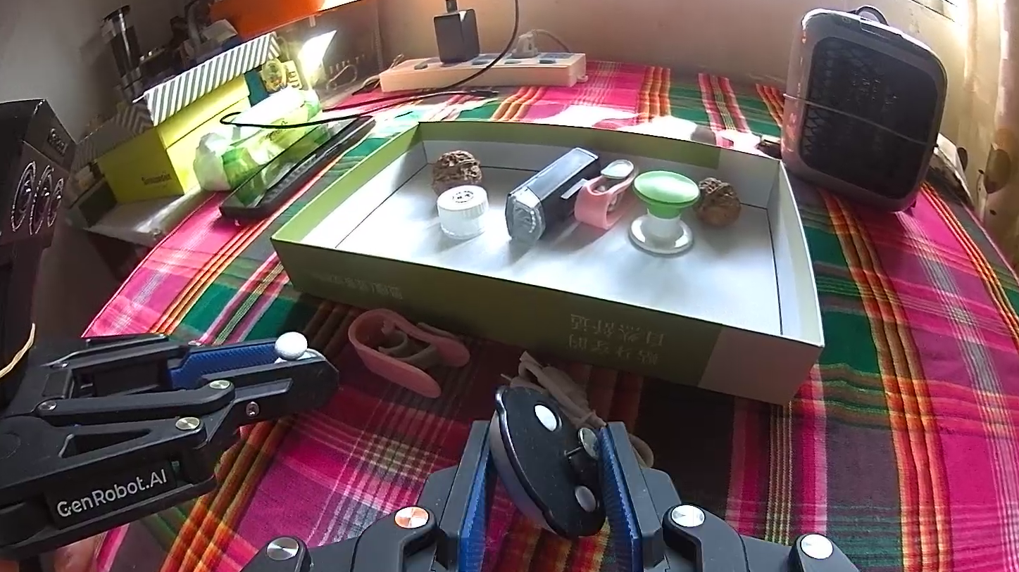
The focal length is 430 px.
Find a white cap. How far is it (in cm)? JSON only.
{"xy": [462, 207], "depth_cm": 21.5}
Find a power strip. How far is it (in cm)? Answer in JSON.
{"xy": [548, 67], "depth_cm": 40.6}
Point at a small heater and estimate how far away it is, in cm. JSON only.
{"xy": [865, 93], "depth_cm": 19.2}
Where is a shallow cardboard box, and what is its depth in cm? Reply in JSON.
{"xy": [732, 300], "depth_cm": 18.6}
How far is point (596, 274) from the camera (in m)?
0.203
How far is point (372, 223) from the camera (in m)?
0.246
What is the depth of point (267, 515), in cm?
12.7
